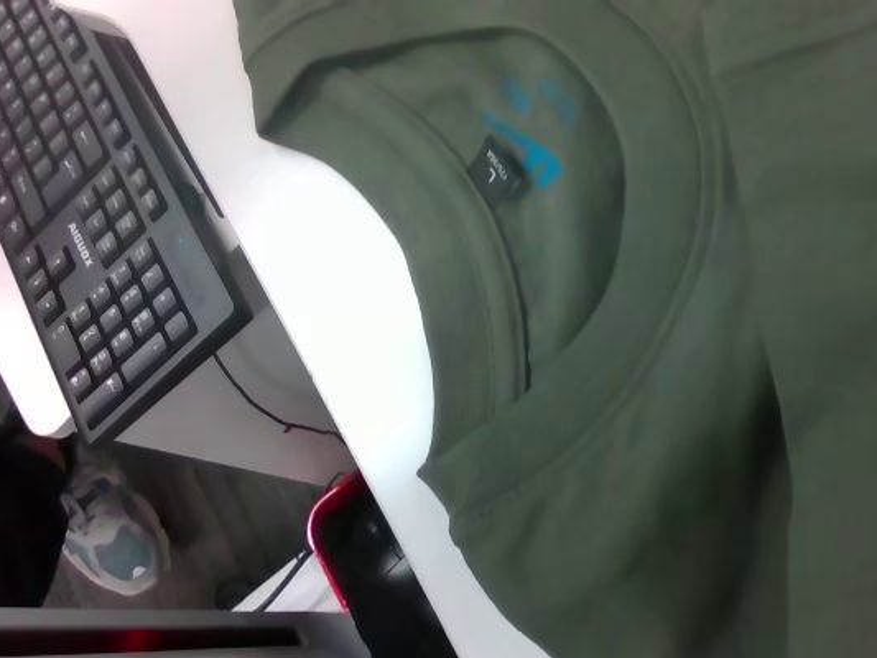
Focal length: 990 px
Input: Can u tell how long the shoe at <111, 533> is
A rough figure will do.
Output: 14 centimeters
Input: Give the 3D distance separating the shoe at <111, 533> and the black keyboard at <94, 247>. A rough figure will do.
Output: 61 centimeters
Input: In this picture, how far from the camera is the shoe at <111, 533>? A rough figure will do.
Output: 111 centimeters
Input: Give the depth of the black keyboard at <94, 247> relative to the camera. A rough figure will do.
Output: 59 centimeters
